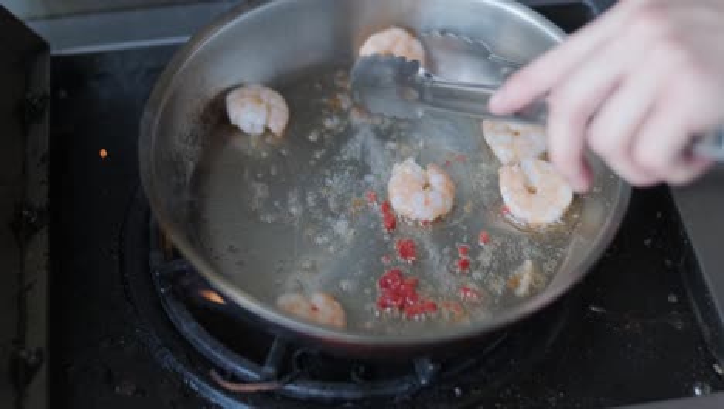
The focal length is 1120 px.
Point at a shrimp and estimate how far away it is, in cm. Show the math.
Position in the image: (534, 192)
Edges: (500, 169), (565, 211)
Apparent span = √((565 − 500)² + (211 − 169)²) = 77 px
Actual span ≈ 4.2 cm
Distance from the camera = focal length × actual span / apparent span = 1120 × 4.2 / 77 = 61.1 cm
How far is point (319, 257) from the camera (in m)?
0.60
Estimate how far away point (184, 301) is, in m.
0.57
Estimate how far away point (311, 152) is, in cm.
64.0
